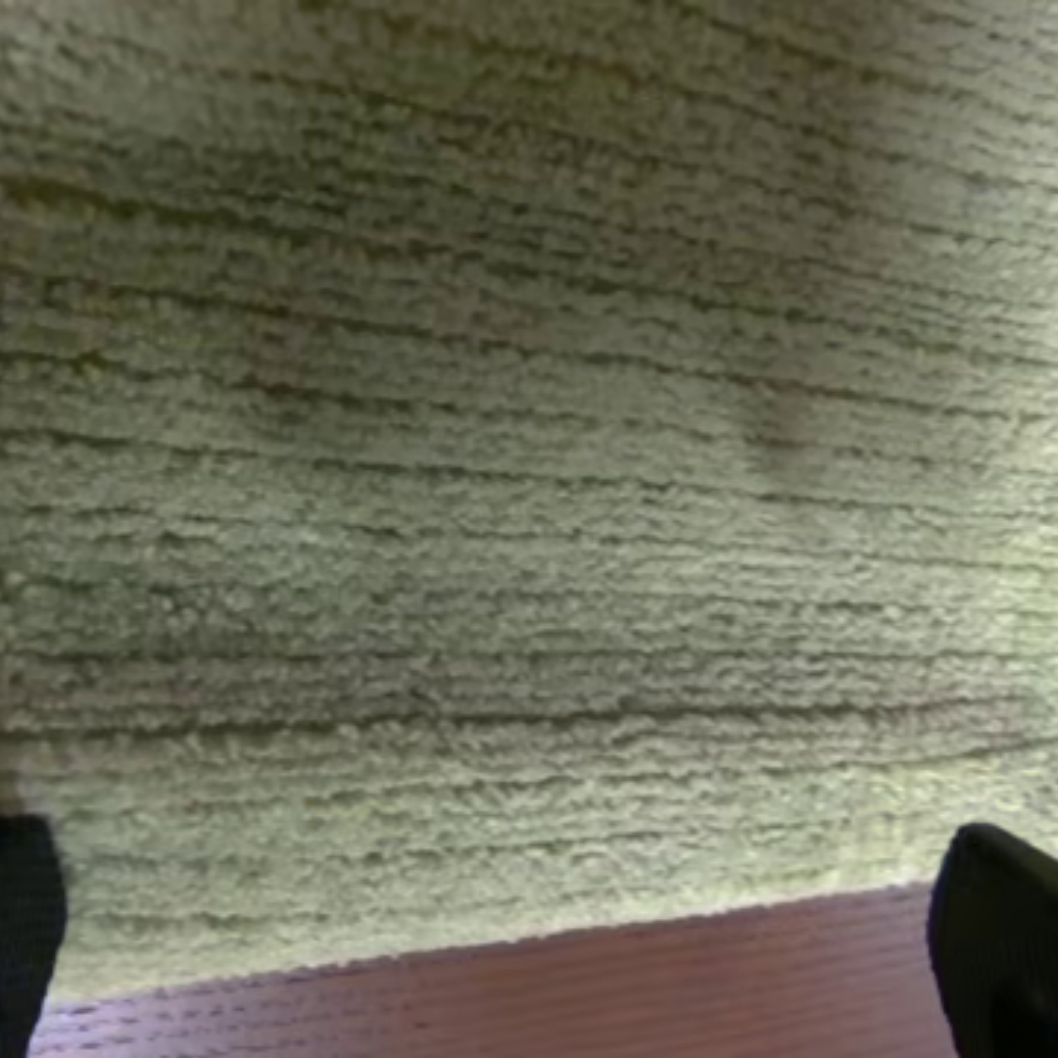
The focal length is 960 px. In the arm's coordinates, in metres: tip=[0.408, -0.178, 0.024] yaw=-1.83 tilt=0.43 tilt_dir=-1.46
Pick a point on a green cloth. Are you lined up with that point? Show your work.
Green cloth: at (639, 439)
Spot straight below the gripper: (388, 730)
Offset right in the image ≈ 0.035 m
Offset up in the image ≈ 0.036 m
Image right, in the arm's axes = (cos(yaw), sin(yaw)) = (cos(-1.83), sin(-1.83)) = (-0.256, -0.967)
Image up, in the arm's axes = (-sin(yaw), cos(yaw)) = (0.967, -0.256)
Move = offset right × image right + offset up × image up = 0.035 × (-0.256, -0.967) + 0.036 × (0.967, -0.256) = (0.026, -0.043) m
Goal = tip + move = (0.408, -0.178) + (0.026, -0.043) = (0.434, -0.221) m
Distance to move = √(0.026² + (-0.043)²) = 0.050 m
Lined up (within 0.02 m)? 0.050 ≥ 0.02, so no
